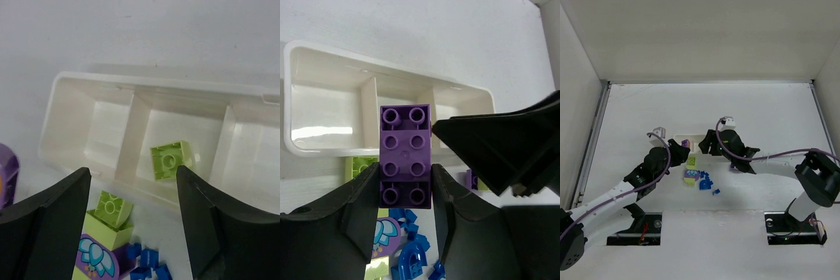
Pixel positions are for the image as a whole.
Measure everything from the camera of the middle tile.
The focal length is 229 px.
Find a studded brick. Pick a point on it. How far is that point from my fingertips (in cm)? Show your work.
Where the fingertips would meet: pixel (410, 168), depth ≈ 14.9 cm
Studded brick: pixel (405, 156), depth ≈ 13.8 cm
Forward = object depth - fingertip depth = 13.8 - 14.9 = -1.1 cm
Right of the fingertips ≈ -0.2 cm
Down from the fingertips ≈ -0.8 cm
Straight-line distance = √(forward² + right² + down²) = √((-1.1)² + (-0.2)² + (-0.8)²) = 1.4 cm
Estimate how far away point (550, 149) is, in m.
0.158
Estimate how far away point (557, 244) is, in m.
0.031
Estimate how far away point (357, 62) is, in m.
0.221
